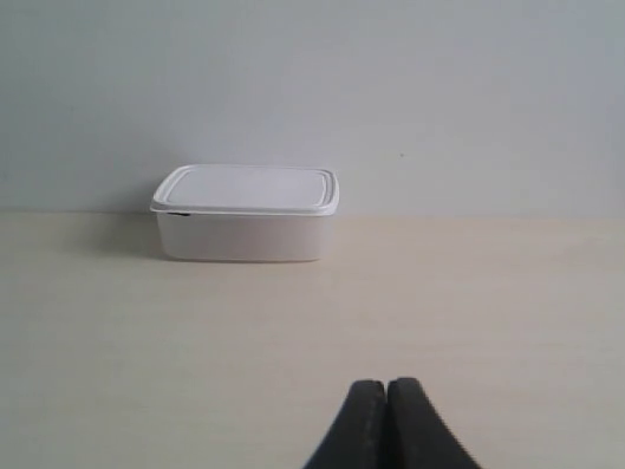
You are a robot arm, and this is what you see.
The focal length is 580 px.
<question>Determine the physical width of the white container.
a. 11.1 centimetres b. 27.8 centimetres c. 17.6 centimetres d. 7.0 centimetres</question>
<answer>c. 17.6 centimetres</answer>
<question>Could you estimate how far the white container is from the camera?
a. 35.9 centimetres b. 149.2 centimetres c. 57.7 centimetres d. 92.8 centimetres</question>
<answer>c. 57.7 centimetres</answer>
